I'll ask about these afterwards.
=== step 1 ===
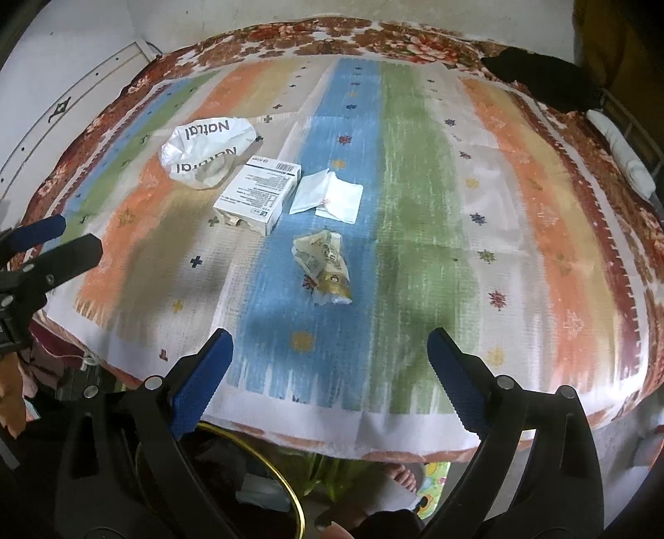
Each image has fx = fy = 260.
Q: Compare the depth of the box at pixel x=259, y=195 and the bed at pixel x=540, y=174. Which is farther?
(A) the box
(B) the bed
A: B
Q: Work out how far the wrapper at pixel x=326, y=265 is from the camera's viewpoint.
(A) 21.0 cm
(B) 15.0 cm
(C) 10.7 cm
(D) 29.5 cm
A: A
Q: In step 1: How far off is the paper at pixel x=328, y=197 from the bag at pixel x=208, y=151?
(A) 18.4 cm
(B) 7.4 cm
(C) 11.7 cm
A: A
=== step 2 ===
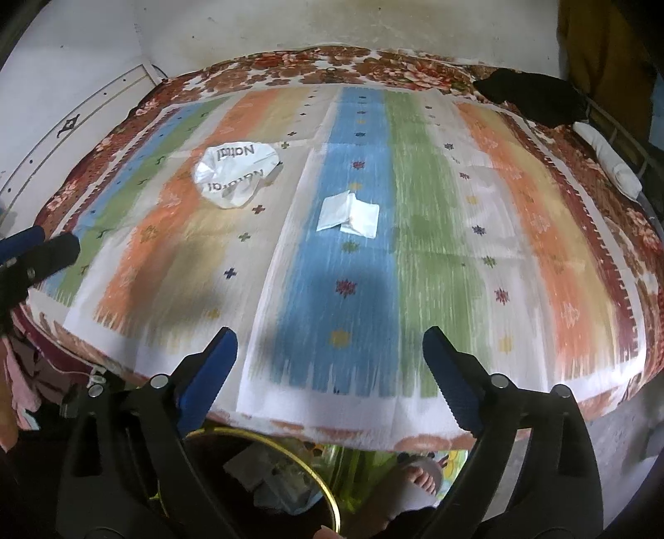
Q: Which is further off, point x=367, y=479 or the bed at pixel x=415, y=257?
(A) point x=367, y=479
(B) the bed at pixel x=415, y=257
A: A
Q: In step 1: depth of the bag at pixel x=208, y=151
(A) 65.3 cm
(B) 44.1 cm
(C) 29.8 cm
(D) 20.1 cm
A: C
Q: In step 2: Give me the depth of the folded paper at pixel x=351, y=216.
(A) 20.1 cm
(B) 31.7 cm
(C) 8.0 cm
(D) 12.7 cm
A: B
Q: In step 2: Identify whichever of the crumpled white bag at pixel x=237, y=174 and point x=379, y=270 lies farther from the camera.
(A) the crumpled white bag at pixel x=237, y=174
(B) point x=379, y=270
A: A
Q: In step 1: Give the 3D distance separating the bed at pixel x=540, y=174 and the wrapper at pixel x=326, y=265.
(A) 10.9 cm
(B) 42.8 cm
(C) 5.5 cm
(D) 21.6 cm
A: B
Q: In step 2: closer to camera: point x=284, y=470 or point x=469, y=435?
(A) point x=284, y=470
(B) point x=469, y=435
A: B
